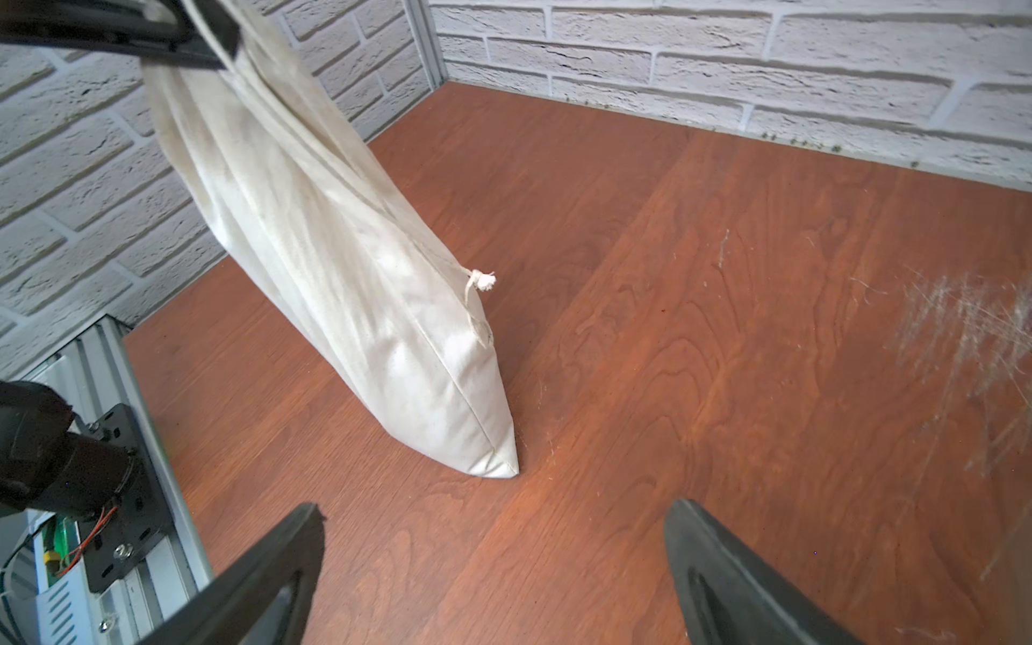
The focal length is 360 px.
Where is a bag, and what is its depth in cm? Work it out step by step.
Pixel: (306, 211)
Opposite edges: (274, 303), (400, 193)
Size in pixels = √((400 - 274)² + (303 - 193)²) = 167 px
Physical size ≈ 8.2 cm
Depth = focal length · physical size / size in pixels = 360 · 8.2 / 167 = 17.7 cm
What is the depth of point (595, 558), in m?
0.260
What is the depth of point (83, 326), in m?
0.539
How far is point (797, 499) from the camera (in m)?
0.254
